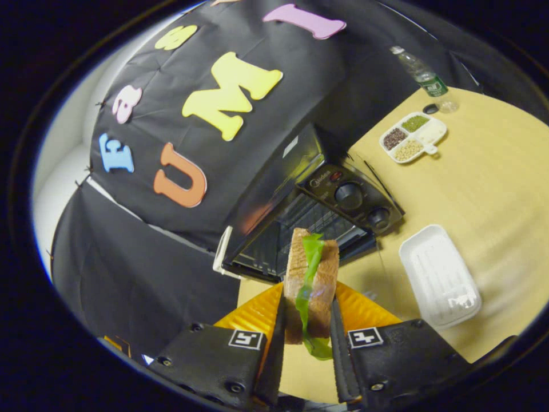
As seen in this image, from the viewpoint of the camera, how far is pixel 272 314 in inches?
3.50

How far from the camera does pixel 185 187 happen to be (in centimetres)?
81.9

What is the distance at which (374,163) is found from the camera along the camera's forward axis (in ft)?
1.296

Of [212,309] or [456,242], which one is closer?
[456,242]

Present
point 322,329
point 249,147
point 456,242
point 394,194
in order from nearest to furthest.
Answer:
point 322,329
point 456,242
point 394,194
point 249,147

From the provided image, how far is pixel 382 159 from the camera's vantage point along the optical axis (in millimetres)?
373

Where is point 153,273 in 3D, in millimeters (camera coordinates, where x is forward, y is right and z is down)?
(721, -635, 374)

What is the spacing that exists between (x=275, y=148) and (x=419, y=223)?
1.786ft

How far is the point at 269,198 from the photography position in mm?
296

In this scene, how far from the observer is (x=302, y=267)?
4.42 inches

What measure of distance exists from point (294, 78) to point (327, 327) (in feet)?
2.195

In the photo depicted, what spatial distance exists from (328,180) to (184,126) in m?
0.680

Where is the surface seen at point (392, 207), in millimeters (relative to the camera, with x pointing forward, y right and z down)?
(233, 175, 2)

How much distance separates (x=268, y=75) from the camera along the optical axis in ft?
1.527

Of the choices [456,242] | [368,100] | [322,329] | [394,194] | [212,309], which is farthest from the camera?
[212,309]

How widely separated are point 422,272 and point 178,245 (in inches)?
36.84

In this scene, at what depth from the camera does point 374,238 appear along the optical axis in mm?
284

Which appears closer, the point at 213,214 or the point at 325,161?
the point at 325,161

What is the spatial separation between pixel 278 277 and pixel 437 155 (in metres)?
0.462

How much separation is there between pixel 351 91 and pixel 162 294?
132.0cm

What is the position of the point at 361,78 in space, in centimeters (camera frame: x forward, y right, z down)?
(40.7, 25.5, -47.8)

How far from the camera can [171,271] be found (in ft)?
2.385

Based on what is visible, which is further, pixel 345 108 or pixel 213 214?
pixel 213 214
